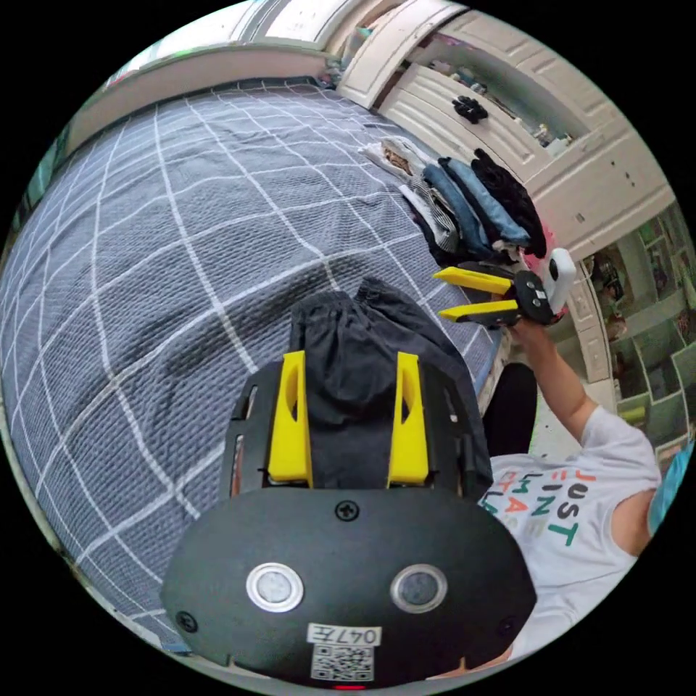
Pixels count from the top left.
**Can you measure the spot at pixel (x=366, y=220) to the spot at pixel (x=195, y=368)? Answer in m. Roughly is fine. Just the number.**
0.46

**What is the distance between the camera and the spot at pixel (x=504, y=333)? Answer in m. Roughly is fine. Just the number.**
0.60

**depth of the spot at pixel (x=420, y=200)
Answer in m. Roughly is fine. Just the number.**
0.47

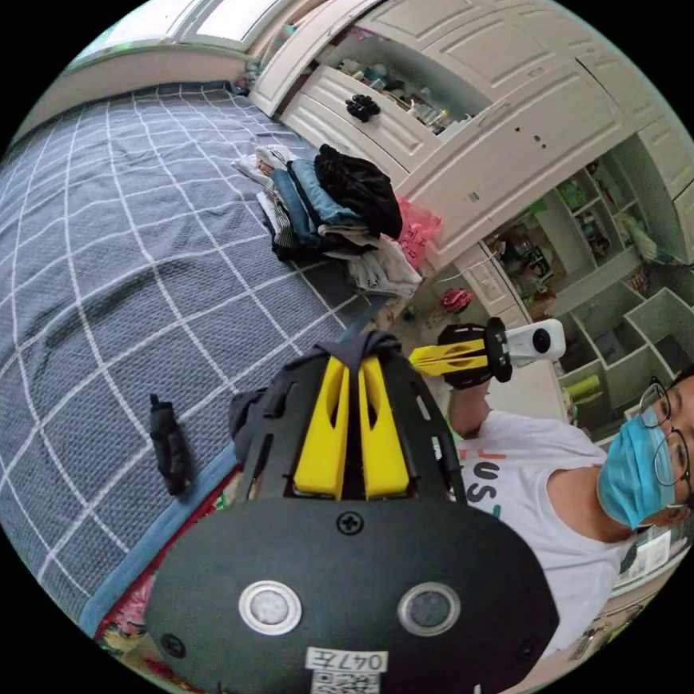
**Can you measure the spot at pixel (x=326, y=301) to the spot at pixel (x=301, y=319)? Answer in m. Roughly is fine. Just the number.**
0.12

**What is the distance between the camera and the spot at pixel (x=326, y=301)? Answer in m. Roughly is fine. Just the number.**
0.66

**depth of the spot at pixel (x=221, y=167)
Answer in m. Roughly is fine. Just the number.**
0.60

